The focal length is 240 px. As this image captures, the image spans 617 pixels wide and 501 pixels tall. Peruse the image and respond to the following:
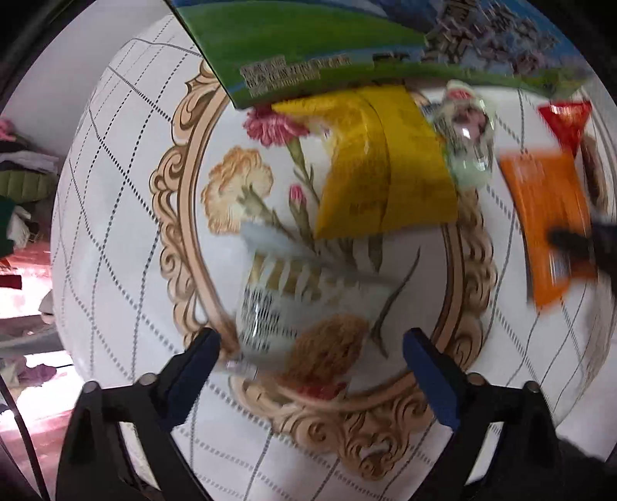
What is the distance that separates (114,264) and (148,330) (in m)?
0.056

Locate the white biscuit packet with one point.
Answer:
[305,305]

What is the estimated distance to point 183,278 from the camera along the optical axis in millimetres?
128

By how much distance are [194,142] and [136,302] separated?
11.4 cm

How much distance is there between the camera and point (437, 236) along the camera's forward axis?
0.115 meters

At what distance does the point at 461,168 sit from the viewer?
0.104 meters

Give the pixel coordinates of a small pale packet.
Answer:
[469, 139]

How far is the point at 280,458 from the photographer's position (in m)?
0.126

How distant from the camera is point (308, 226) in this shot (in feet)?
0.399

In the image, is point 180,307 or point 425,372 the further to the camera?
point 180,307

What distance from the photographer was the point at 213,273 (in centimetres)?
12.7

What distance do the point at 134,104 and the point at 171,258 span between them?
0.159 meters

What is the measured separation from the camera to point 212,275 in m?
0.127

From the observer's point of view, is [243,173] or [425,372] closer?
[425,372]

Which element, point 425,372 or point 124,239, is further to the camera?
point 124,239

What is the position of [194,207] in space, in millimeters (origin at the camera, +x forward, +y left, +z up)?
(129, 69, 32)

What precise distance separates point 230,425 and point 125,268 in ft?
0.429

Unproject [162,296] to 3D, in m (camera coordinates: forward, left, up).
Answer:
(0.129, 0.093, -0.023)

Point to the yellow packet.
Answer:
(386, 170)

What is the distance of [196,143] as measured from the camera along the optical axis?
12.9 cm
